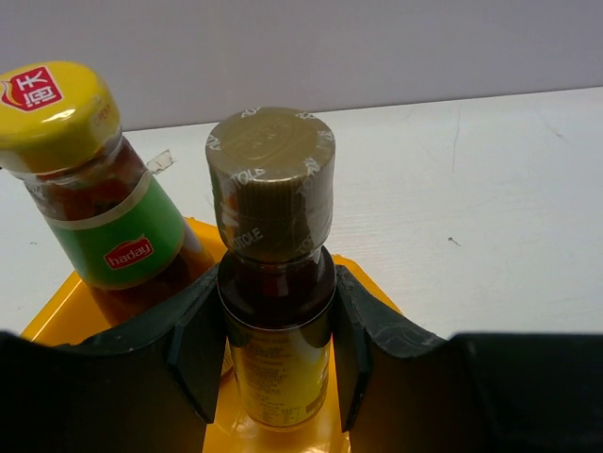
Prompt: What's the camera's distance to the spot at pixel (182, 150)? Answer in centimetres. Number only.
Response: 35.7

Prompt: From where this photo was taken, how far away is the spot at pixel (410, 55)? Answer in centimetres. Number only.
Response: 34.4

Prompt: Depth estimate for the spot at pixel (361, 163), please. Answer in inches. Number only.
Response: 13.3

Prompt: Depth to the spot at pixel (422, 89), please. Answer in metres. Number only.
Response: 0.373

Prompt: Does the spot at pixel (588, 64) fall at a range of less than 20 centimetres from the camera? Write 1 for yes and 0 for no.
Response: 0

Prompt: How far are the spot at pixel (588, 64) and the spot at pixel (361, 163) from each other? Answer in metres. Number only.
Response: 0.261

